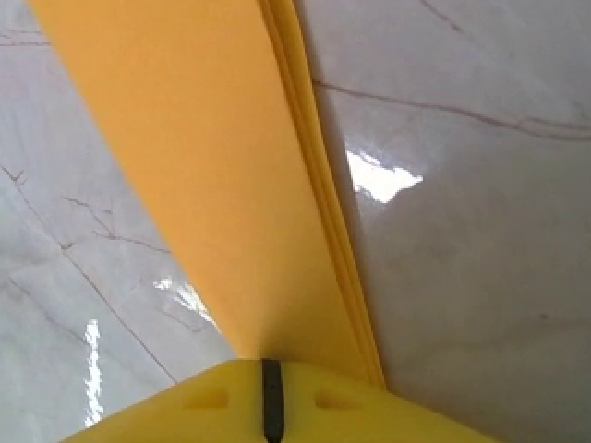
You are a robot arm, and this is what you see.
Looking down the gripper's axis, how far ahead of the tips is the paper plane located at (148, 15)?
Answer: ~15 millimeters
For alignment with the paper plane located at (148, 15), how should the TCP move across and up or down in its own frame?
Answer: 15 millimeters to the left, then 47 millimeters up
